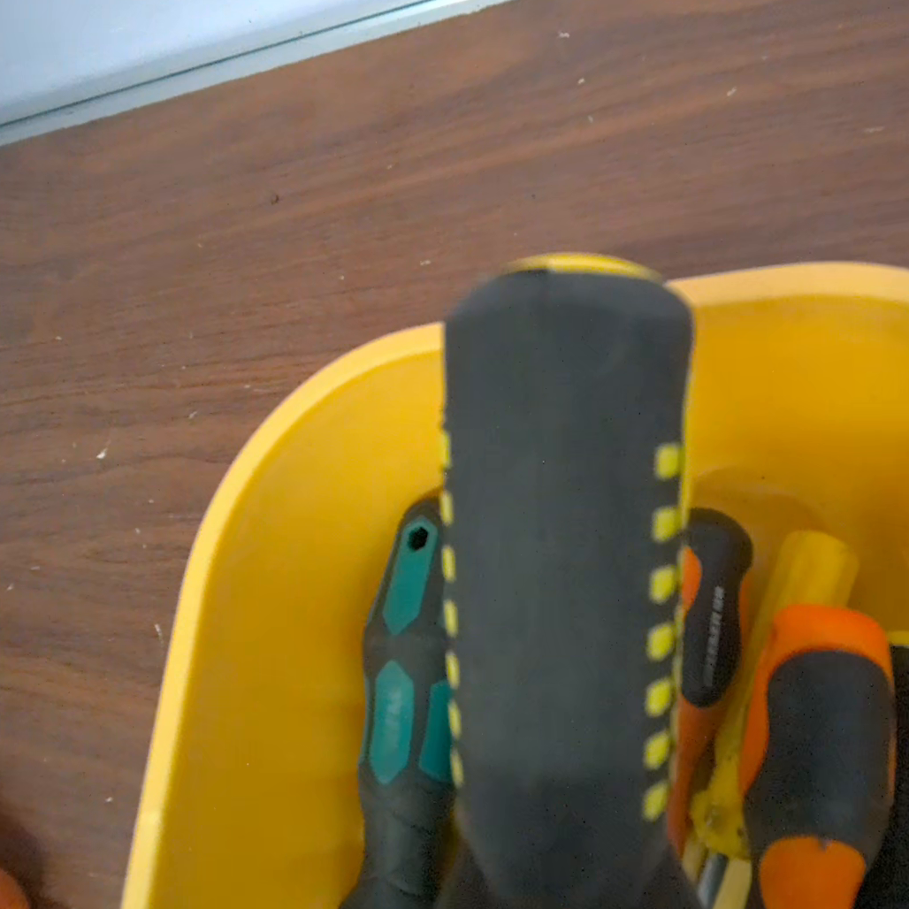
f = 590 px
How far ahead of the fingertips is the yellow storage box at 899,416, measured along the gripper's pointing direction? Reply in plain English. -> Roughly 0.055 m ahead of the tips.
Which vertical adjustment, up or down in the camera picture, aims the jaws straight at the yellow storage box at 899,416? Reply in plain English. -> Go up to aim at the yellow storage box at 899,416.
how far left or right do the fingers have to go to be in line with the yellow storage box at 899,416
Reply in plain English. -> Something like 0.067 m to the right.
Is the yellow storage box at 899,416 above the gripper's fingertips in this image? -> Yes.
